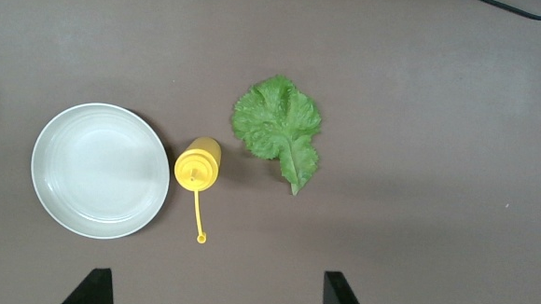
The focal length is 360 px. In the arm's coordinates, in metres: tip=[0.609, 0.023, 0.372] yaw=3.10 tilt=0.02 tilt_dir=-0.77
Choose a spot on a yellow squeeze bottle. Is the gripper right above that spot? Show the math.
Yellow squeeze bottle: pixel (198, 164)
Going straight down, the gripper lands at: (238, 161)
Offset right in the image ≈ -0.039 m
Offset up in the image ≈ 0.019 m
Image right, in the arm's axes = (cos(yaw), sin(yaw)) = (cos(3.10), sin(3.10)) = (-0.999, 0.042)
Image up, in the arm's axes = (-sin(yaw), cos(yaw)) = (-0.042, -0.999)
Move = offset right * image right + offset up * image up = -0.039 * (-0.999, 0.042) + 0.019 * (-0.042, -0.999) = (0.038, -0.021) m
New position = tip + move = (0.609, 0.023) + (0.038, -0.021) = (0.647, 0.002) m
Distance to move = sqrt(0.038^2 + (-0.021)^2) = 0.043 m
Lined up (within 0.02 m)? 0.043 >= 0.02, so no
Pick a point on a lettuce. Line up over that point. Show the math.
Lettuce: pixel (276, 120)
Going straight down, the gripper lands at: (238, 161)
Offset right in the image ≈ 0.056 m
Offset up in the image ≈ 0.060 m
Image right, in the arm's axes = (cos(yaw), sin(yaw)) = (cos(3.10), sin(3.10)) = (-0.999, 0.042)
Image up, in the arm's axes = (-sin(yaw), cos(yaw)) = (-0.042, -0.999)
Move = offset right * image right + offset up * image up = 0.056 * (-0.999, 0.042) + 0.060 * (-0.042, -0.999) = (-0.058, -0.058) m
New position = tip + move = (0.609, 0.023) + (-0.058, -0.058) = (0.551, -0.035) m
Distance to move = sqrt((-0.058)^2 + (-0.058)^2) = 0.082 m
Lined up to begin with (within 0.02 m)? 0.082 >= 0.02, so no
